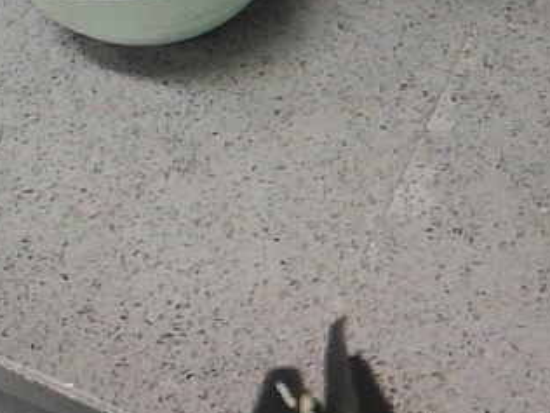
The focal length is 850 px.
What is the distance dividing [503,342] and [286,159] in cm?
11.3

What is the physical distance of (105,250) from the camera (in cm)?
33.1

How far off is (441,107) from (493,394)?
0.13 m

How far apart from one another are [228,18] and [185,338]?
0.466ft

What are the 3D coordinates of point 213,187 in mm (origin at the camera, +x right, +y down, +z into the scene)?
(-25, -8, 344)

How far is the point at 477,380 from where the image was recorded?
292mm

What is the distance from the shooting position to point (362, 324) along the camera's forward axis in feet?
1.00

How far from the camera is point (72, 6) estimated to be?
0.34 m

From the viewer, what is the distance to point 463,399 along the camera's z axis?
0.946ft

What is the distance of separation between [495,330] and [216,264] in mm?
105

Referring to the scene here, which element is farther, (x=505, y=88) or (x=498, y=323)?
(x=505, y=88)

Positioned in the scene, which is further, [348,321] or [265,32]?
[265,32]

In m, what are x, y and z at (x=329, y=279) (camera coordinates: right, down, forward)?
(0.020, 0.027, 0.317)

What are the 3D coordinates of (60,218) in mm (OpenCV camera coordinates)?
(-84, 5, 341)

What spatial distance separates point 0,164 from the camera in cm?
35.7

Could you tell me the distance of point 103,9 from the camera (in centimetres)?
33.4

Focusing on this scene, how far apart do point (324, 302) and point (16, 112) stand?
0.527 feet

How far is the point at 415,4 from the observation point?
1.287 feet

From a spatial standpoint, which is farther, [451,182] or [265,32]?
[265,32]

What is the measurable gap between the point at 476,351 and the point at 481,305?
0.70 inches

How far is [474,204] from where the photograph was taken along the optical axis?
33.0cm

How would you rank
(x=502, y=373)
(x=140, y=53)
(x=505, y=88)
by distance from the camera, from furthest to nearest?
(x=140, y=53)
(x=505, y=88)
(x=502, y=373)

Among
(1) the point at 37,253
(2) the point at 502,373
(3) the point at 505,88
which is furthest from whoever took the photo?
(3) the point at 505,88
